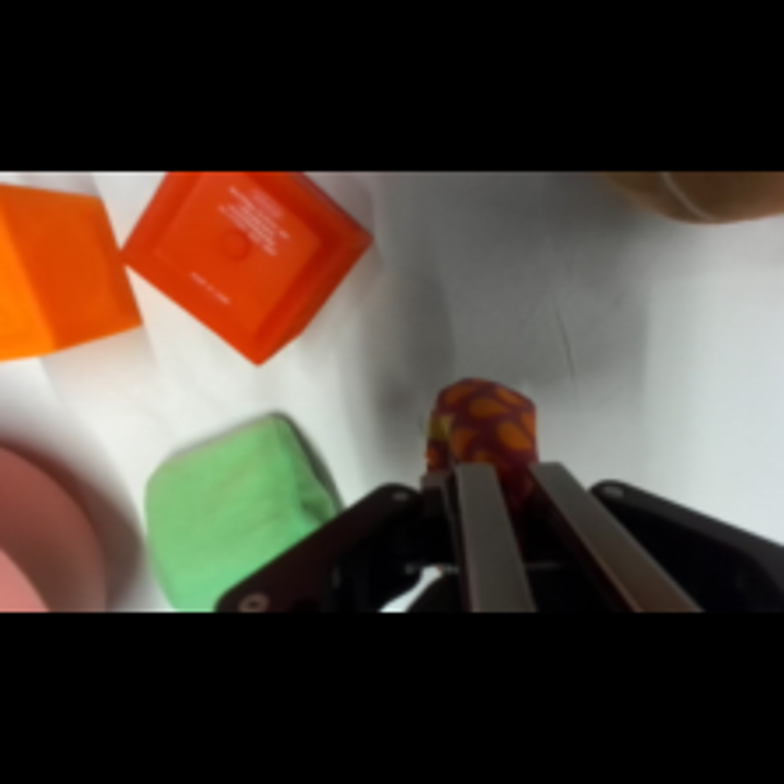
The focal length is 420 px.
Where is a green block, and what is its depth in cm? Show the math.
Position in the image: (218, 512)
Opposite edges: (153, 558), (310, 466)
Span in pixels = √((310 - 153)² + (558 - 466)²) = 182 px
Actual span ≈ 7.9 cm
Depth = focal length × actual span / span in pixels = 420 × 7.9 / 182 = 18.2 cm
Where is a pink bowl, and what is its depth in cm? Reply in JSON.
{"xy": [47, 540], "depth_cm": 18.0}
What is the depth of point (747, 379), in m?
0.18
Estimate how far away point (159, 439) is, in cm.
20.7
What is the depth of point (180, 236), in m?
0.13
